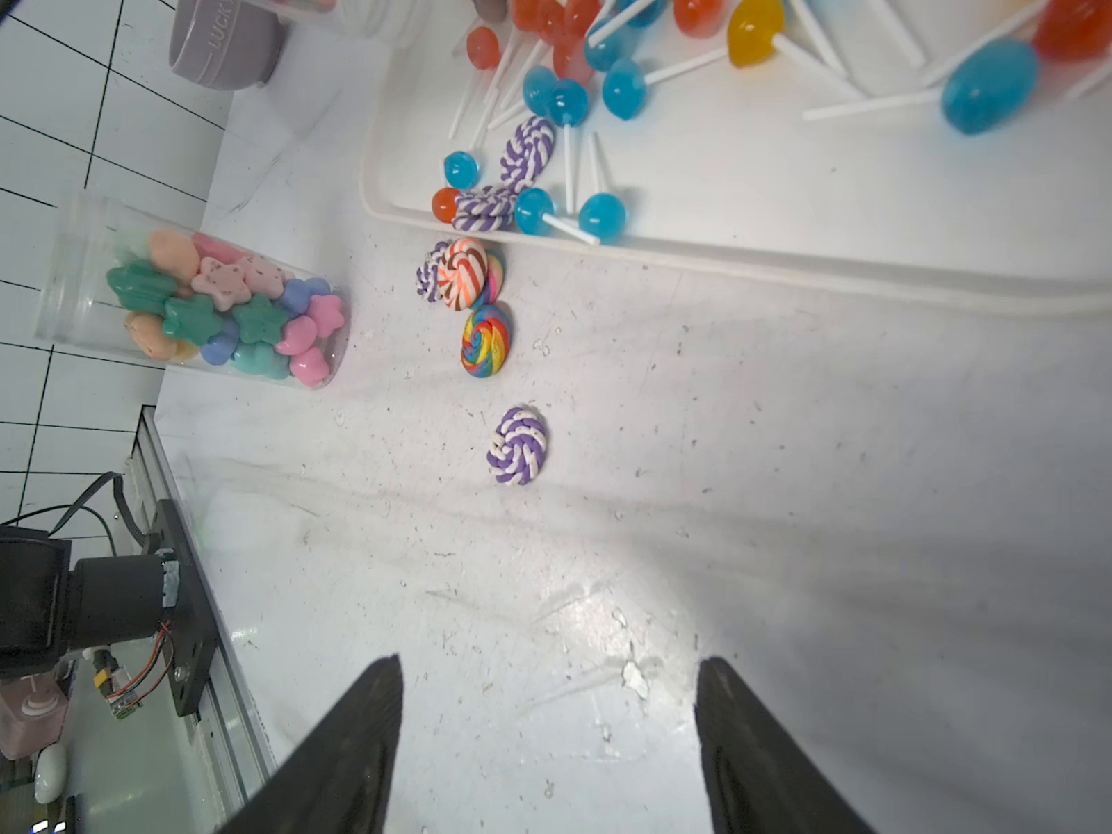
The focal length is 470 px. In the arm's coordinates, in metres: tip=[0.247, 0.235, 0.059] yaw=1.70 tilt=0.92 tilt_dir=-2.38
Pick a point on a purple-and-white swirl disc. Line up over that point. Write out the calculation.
Purple-and-white swirl disc: at (517, 453)
Where the gripper would land: (652, 644)
Gap right in the picture ~ -0.047 m
Gap up in the picture ~ 0.053 m
Picture right, in the arm's axes = (cos(yaw), sin(yaw)) = (cos(1.70), sin(1.70)) = (-0.129, 0.992)
Picture up, in the arm's axes = (-sin(yaw), cos(yaw)) = (-0.992, -0.129)
Move = gap right * picture right + gap up * picture up = -0.047 * (-0.129, 0.992) + 0.053 * (-0.992, -0.129) = (-0.047, -0.053) m
Target = tip + move = (0.247, 0.235) + (-0.047, -0.053) = (0.200, 0.182) m
Distance to move = sqrt((-0.047)**2 + (-0.053)**2) = 0.071 m
Lined up before the move (within 0.02 m)? 0.071 >= 0.02, so no
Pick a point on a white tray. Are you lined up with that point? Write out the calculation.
White tray: at (1045, 215)
Where the gripper would land: (652, 644)
Gap right in the picture ~ 0.090 m
Gap up in the picture ~ 0.083 m
Picture right, in the arm's axes = (cos(yaw), sin(yaw)) = (cos(1.70), sin(1.70)) = (-0.129, 0.992)
Picture up, in the arm's axes = (-sin(yaw), cos(yaw)) = (-0.992, -0.129)
Move = gap right * picture right + gap up * picture up = 0.090 * (-0.129, 0.992) + 0.083 * (-0.992, -0.129) = (-0.094, 0.079) m
Target = tip + move = (0.247, 0.235) + (-0.094, 0.079) = (0.153, 0.314) m
Distance to move = sqrt((-0.094)**2 + 0.079**2) = 0.123 m
Lined up (within 0.02 m)? 0.123 >= 0.02, so no
